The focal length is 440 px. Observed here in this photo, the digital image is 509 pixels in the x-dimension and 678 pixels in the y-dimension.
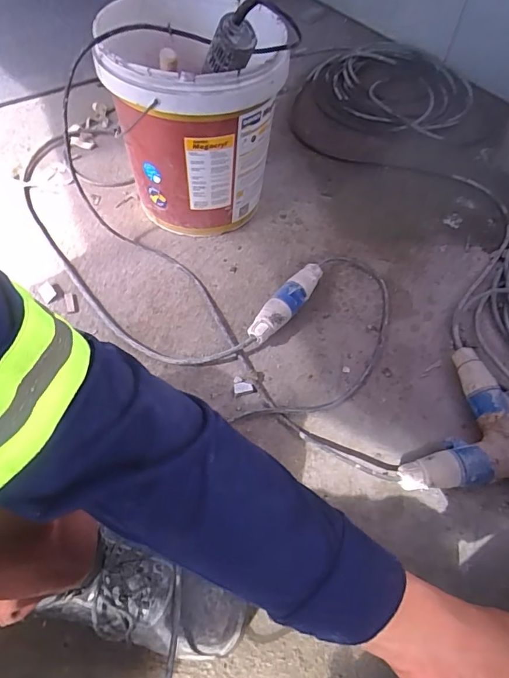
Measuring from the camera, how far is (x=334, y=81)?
1218mm

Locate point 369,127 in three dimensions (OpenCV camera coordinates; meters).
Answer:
(0.289, -0.533, 1.115)

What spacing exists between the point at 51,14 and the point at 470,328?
1213 millimetres

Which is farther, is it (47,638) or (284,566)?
(47,638)

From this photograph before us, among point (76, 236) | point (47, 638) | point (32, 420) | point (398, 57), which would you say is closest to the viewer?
point (32, 420)

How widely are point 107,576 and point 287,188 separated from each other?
82.2 cm

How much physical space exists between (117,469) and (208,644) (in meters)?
0.33

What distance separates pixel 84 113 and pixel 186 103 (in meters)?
0.60

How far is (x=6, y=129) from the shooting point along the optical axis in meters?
1.06

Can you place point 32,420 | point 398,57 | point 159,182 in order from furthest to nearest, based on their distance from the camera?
1. point 398,57
2. point 159,182
3. point 32,420

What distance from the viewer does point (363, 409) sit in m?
0.69

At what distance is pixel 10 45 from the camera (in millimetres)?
1086

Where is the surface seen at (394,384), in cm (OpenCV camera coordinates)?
(22.8, 7.4, 72.2)

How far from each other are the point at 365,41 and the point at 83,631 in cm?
167.4

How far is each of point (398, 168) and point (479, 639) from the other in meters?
1.01

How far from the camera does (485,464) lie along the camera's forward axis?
1.980 feet

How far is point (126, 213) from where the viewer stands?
2.985ft

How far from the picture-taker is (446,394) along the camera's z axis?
0.71 m

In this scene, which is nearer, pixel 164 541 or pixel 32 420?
pixel 32 420

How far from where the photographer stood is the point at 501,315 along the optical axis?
0.79 meters

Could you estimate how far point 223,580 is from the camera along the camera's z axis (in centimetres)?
27.8

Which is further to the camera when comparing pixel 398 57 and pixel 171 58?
pixel 398 57

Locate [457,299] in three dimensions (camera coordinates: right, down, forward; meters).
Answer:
(0.380, -0.074, 0.827)
